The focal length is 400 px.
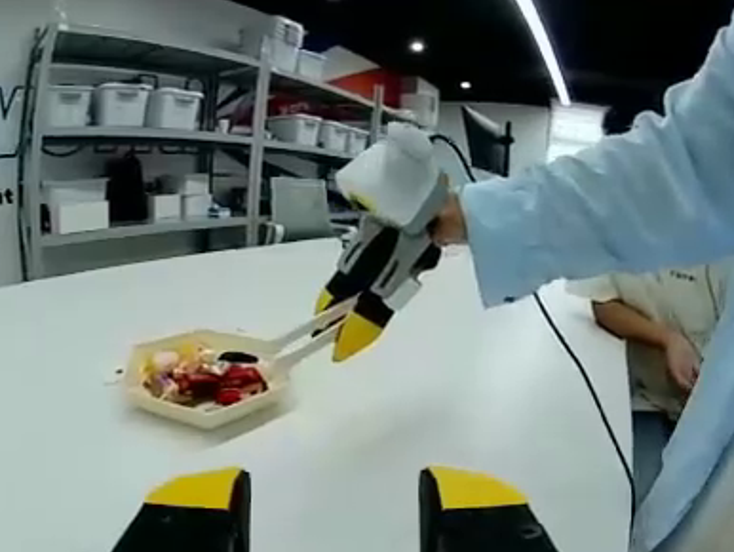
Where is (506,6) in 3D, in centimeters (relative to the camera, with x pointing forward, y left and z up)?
(311.3, -141.4, 262.4)

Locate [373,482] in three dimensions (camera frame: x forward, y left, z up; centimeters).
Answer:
(33.4, -0.9, -18.8)

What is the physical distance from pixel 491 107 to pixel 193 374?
19.607 ft

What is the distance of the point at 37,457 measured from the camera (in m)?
0.257

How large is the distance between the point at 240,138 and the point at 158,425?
2.407 meters

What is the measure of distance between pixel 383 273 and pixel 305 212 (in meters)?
2.570

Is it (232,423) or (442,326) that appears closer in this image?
(232,423)

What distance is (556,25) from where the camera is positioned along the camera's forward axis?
3144mm

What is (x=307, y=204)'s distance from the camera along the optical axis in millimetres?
2858

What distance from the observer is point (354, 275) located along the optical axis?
0.384 m

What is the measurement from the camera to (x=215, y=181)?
2972 millimetres

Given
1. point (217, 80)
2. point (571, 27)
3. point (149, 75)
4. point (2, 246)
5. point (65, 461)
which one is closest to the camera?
point (65, 461)

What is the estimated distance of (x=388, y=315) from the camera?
350 millimetres

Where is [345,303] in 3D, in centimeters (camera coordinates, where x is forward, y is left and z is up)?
(38.1, 2.1, -2.6)

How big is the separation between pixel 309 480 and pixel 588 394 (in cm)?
44.2

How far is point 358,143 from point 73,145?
2.538 m

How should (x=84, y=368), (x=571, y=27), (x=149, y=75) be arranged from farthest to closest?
(x=571, y=27)
(x=149, y=75)
(x=84, y=368)

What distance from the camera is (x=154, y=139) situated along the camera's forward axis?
6.805 feet

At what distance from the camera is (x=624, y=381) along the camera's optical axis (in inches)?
22.72

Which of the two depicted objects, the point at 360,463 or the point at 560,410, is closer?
the point at 360,463

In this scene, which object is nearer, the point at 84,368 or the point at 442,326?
the point at 84,368

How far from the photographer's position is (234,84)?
2.945 meters

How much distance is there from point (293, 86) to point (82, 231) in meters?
2.069
